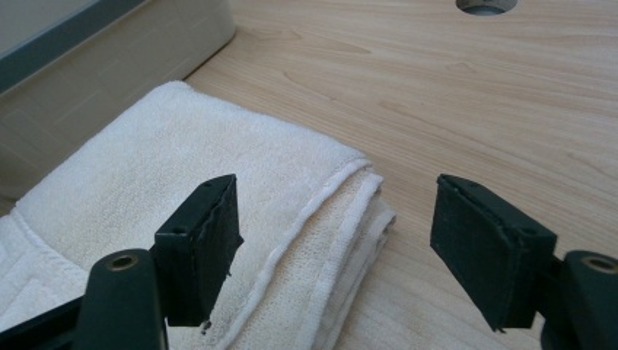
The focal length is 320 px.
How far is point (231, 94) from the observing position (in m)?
0.266

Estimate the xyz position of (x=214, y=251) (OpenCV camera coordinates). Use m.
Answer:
(-0.023, 0.019, 0.077)

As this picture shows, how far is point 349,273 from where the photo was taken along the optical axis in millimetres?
137

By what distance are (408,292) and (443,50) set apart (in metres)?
0.194

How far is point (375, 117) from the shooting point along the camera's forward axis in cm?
22.1

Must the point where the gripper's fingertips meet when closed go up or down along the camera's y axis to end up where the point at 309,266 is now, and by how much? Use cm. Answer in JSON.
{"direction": "down", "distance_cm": 2.9}

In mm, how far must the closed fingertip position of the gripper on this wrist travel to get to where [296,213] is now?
24

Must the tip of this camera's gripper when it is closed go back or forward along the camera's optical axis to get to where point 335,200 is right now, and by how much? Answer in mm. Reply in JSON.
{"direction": "forward", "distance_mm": 20}

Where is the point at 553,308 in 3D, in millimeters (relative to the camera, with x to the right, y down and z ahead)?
(48, 26, 62)

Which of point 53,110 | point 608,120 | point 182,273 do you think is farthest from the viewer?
point 53,110

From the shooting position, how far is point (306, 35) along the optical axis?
11.74 inches

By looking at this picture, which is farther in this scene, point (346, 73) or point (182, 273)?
point (346, 73)

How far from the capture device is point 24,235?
0.148 m

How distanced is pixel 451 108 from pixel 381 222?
11.2 centimetres

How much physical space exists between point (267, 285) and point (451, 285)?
8.8 cm

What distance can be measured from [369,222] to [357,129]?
0.088m

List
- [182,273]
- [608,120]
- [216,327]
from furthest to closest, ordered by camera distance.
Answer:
[608,120] > [216,327] > [182,273]

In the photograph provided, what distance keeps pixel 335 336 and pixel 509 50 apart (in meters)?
0.237

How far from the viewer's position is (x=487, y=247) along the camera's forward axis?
0.235ft

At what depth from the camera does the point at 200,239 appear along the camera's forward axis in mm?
68

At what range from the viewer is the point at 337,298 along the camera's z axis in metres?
0.134

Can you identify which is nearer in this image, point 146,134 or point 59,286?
point 59,286

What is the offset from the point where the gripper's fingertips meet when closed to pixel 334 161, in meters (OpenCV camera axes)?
(0.003, -0.012, 0.028)

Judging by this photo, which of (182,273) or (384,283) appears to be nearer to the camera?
(182,273)

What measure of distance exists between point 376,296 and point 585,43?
0.239 metres

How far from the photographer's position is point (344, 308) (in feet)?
0.446

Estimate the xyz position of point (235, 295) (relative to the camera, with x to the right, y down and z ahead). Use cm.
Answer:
(-2.8, 4.6, 12.1)
